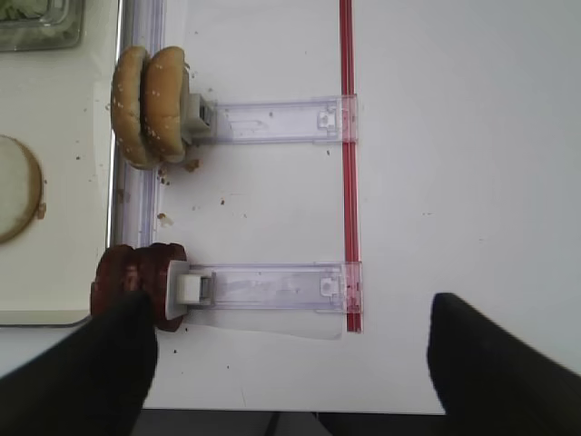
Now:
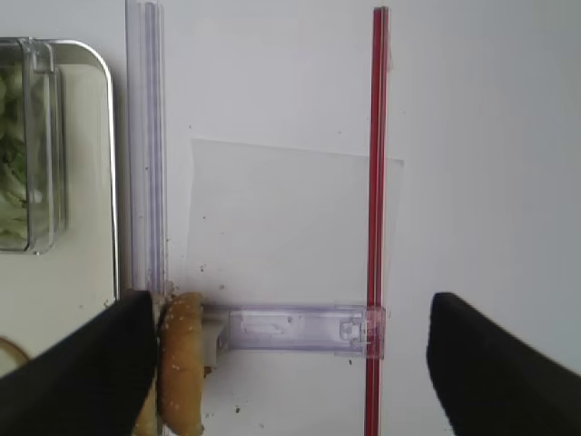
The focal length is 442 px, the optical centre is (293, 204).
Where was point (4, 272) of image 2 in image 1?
[23, 85]
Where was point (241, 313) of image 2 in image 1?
[226, 108]
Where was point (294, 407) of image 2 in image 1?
[276, 196]
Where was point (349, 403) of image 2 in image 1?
[328, 190]
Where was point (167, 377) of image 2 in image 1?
[150, 75]
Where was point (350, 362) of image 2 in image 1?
[328, 153]
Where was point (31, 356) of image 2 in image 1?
[36, 157]
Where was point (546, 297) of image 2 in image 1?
[507, 81]
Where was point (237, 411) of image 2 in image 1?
[222, 203]
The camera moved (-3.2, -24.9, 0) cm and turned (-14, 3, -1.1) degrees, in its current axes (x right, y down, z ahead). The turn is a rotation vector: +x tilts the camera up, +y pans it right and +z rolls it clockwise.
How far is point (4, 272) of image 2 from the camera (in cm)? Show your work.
Match in image 1: (23, 85)
Lens distortion: small
Corrected for the turn = (23, 85) rotated by (14, -3, 1.1) degrees = (-38, -55)
Shift in y = -55 − 272 = -327 px
Pixels from centre = -55 − 204 = -259 px
Depth = (focal length × move down − pixels from centre × move ahead) / shift = (442 × (-24.9) − (-259) × 0) / (-327) = (-11005.8 − 0) / (-327) = -11005.8 / (-327) = 33.7 cm
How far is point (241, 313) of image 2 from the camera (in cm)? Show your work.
Match in image 1: (226, 108)
Lens distortion: small
Corrected for the turn = (226, 108) rotated by (14, -3, 1.1) degrees = (198, -17)
Shift in y = -17 − 313 = -330 px
Pixels from centre = -17 − 204 = -221 px
Depth = (focal length × move down − pixels from centre × move ahead) / shift = (442 × (-24.9) − (-221) × 0) / (-330) = (-11005.8 − 0) / (-330) = -11005.8 / (-330) = 33.4 cm
